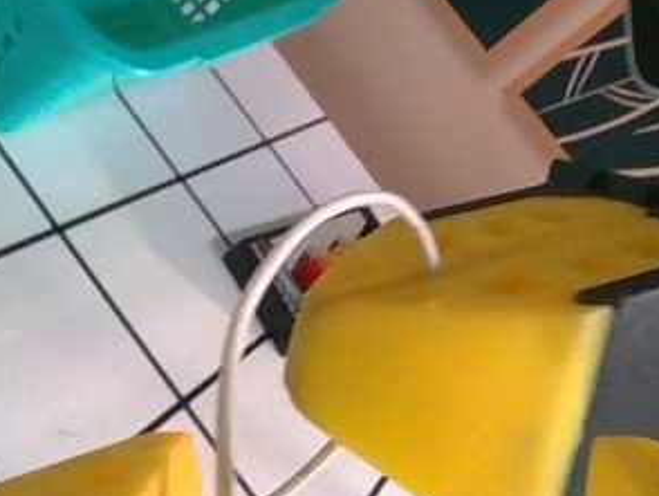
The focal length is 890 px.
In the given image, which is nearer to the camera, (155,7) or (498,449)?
(498,449)

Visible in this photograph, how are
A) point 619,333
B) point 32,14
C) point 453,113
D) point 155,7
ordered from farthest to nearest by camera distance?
point 453,113
point 155,7
point 32,14
point 619,333

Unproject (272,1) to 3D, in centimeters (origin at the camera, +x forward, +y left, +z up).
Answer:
(54.6, 3.6, 15.5)

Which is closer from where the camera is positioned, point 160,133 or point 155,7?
point 160,133

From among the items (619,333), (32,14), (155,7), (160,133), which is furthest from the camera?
(155,7)

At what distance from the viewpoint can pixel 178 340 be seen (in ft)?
1.451

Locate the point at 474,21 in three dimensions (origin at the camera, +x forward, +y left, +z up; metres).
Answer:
(0.674, -0.113, 0.177)

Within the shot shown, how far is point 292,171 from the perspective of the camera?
596mm

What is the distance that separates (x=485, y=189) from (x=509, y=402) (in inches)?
24.08

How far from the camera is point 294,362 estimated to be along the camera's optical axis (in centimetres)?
12.1

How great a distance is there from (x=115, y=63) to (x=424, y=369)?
0.266m

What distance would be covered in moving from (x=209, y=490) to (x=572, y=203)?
0.292 metres

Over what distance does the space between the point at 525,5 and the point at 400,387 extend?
0.592 metres

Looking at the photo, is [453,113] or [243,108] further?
[453,113]

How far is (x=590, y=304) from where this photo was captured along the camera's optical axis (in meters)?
0.110

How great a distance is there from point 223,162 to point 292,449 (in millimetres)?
183

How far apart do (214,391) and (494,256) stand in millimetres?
328

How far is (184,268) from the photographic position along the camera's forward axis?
0.473 meters

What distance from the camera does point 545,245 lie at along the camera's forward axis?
134 millimetres

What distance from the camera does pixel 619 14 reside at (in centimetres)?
62.7

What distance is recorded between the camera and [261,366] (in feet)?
1.552

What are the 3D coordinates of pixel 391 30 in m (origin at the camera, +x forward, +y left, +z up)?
(0.704, -0.050, 0.176)

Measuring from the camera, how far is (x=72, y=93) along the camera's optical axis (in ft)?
1.289
